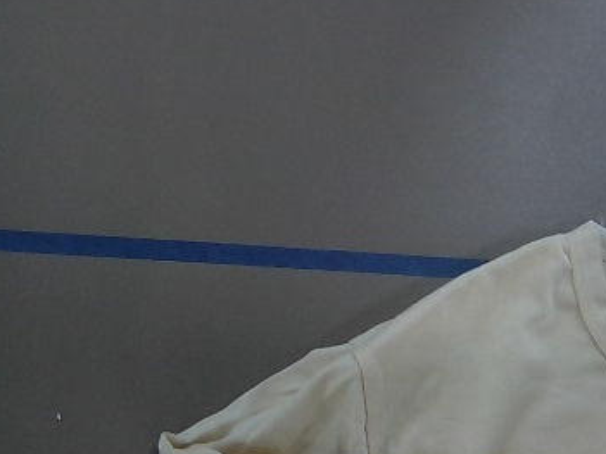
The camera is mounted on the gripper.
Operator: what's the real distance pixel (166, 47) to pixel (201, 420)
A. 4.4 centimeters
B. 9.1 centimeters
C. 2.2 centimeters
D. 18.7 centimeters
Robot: D.
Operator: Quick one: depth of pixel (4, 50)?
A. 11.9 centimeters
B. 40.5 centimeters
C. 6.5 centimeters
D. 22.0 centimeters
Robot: B.
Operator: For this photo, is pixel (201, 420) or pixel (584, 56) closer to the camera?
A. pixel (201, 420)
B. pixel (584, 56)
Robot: A.
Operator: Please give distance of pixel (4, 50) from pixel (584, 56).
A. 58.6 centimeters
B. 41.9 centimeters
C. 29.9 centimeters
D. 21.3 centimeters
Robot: C.
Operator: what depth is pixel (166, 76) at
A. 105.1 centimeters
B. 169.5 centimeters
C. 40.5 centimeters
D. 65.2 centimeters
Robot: C.
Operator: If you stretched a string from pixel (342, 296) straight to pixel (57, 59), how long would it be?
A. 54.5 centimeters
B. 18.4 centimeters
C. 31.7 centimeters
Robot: B.
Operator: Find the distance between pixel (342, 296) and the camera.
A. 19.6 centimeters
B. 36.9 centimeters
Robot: B.
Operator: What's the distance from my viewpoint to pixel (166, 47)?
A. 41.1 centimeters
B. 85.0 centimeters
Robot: A.
